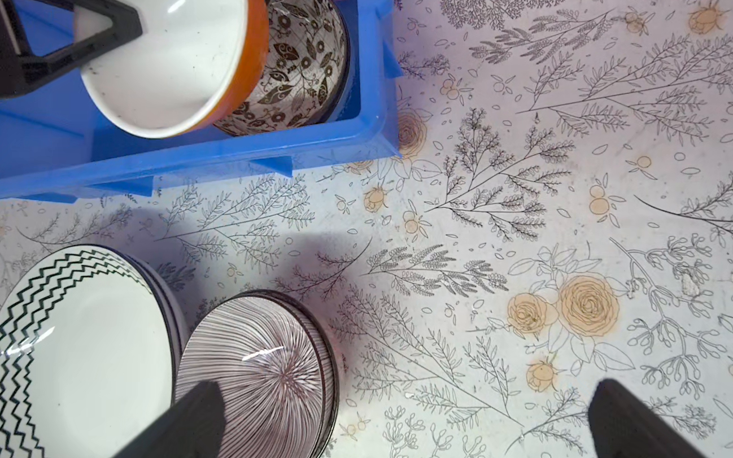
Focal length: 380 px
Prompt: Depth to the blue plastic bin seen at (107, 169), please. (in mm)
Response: Maybe 285 mm.

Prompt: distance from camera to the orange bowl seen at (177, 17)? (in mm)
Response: 246 mm, roughly.

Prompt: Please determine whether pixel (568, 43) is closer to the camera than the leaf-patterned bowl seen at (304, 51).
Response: Yes.

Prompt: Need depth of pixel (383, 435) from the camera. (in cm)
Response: 30.2 cm from the camera.

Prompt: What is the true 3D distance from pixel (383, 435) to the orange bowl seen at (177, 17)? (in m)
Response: They're about 0.307 m apart.

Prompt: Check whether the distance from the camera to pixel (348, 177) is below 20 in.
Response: Yes.

